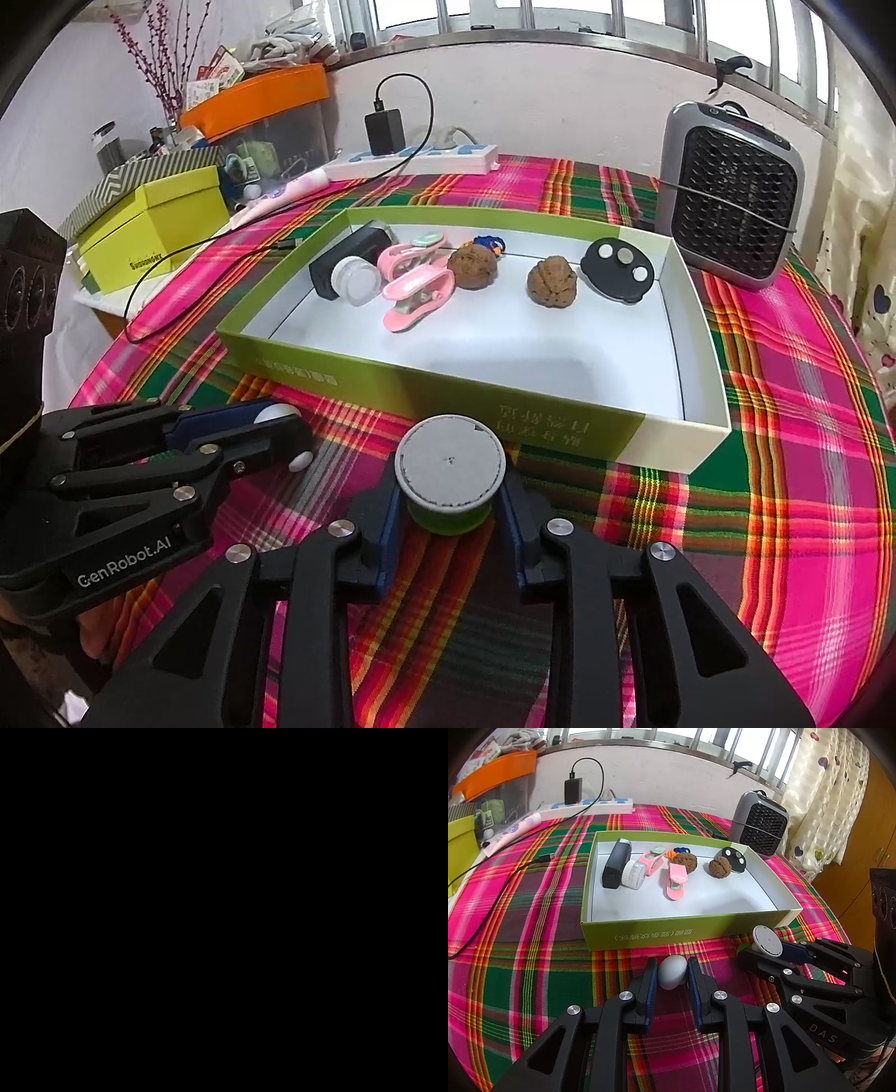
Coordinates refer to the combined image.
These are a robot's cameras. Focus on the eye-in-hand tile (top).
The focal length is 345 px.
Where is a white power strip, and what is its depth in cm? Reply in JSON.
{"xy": [415, 154], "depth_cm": 38.3}
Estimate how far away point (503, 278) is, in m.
0.21
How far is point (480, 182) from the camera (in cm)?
34.6
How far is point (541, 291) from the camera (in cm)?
17.6
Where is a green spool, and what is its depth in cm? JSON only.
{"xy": [449, 468], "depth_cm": 10.0}
